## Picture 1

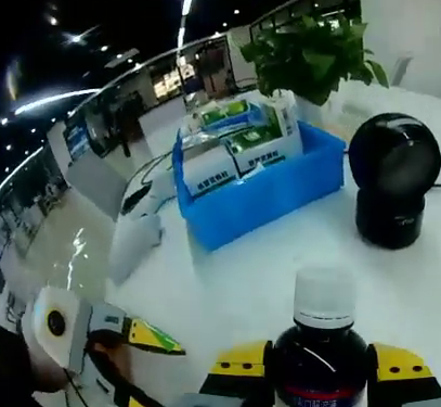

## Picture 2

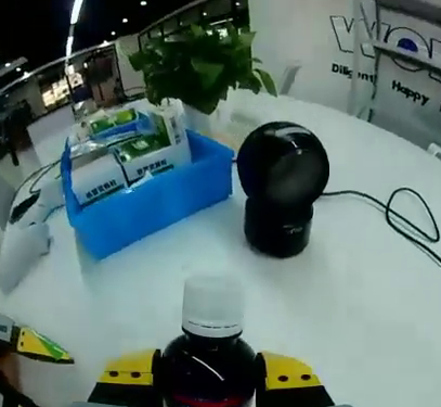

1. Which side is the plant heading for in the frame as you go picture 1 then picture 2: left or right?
Left
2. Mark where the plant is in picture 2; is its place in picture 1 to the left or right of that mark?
Right
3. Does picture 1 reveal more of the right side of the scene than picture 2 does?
No
